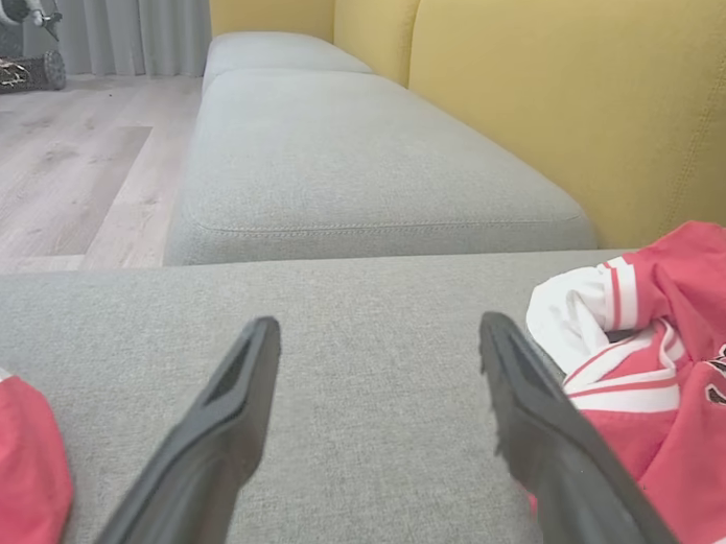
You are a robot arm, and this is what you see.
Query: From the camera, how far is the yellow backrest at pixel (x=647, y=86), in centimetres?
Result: 64.6 centimetres
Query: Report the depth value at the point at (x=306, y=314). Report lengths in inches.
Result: 13.7 inches
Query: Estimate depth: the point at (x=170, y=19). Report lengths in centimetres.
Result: 328.2 centimetres
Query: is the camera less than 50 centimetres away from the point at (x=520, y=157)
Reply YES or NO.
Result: NO
